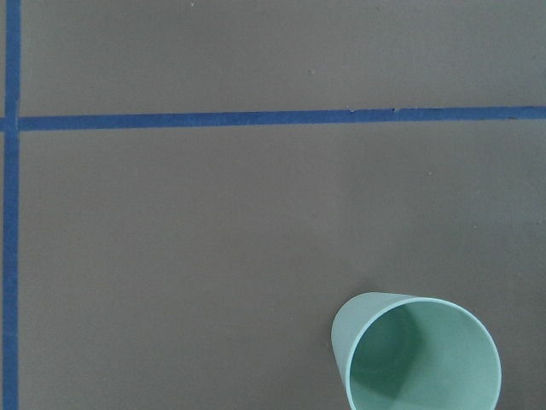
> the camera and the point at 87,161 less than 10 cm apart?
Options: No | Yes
No
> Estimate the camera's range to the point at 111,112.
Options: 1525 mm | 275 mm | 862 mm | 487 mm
275 mm
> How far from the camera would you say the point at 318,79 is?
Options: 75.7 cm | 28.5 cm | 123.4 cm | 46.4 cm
28.5 cm
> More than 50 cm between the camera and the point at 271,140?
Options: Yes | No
No
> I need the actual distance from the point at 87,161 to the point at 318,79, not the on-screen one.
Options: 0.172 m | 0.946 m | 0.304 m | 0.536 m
0.172 m
